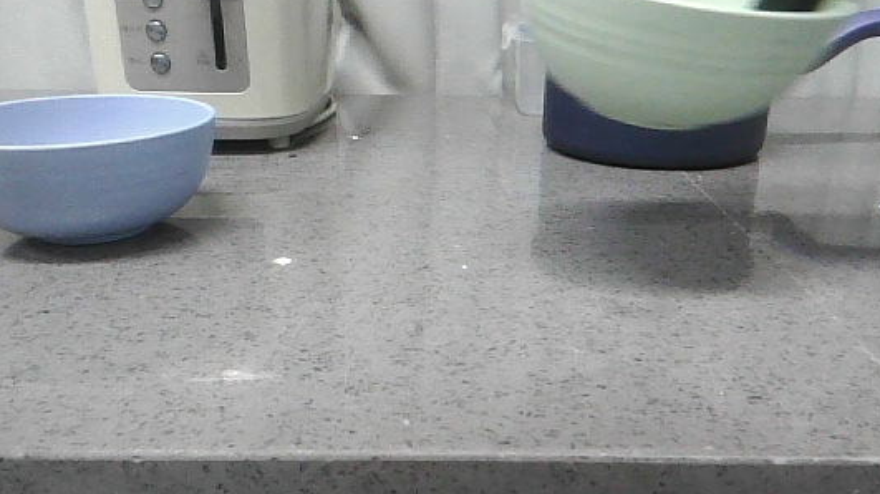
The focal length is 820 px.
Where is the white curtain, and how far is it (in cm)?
(2, 9), 79.9 cm
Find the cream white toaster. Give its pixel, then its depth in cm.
(236, 24), 54.4 cm
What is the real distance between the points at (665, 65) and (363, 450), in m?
0.181
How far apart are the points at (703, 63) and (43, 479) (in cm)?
26.4
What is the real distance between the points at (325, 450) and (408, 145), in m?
0.688
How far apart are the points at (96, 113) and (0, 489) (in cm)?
29.1
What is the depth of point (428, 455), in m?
0.244
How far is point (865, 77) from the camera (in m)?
0.849
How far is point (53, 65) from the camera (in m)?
0.822
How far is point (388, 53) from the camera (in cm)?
85.5
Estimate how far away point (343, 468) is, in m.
0.245
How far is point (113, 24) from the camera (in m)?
0.546
